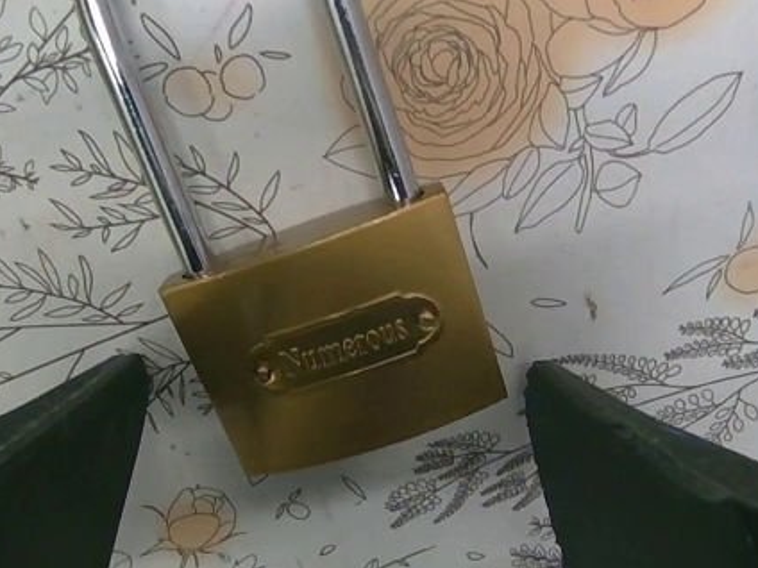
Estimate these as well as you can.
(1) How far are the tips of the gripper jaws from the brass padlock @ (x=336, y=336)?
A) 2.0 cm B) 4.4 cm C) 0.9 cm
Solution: A)
